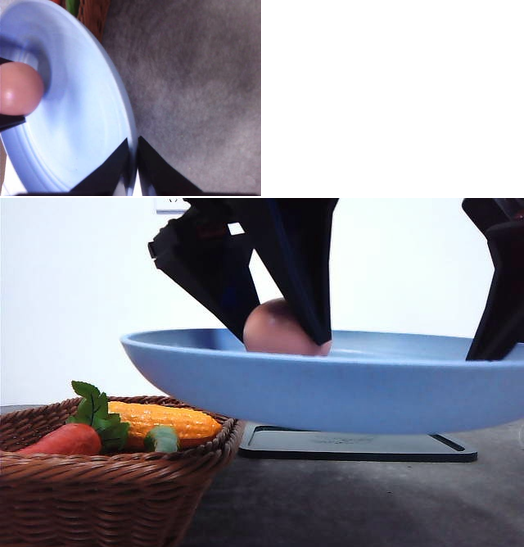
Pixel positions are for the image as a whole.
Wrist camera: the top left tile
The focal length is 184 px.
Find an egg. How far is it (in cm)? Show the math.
Pixel: (18, 87)
Edge pixels: (21, 62), (21, 114)
Size in pixels = 114 - 62 = 52 px
True size: about 4.8 cm
Depth = focal length * true size / size in pixels = 184 * 4.8 / 52 = 17.0 cm
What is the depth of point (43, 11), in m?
0.134
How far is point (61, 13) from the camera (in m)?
0.118
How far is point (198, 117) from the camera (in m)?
0.198
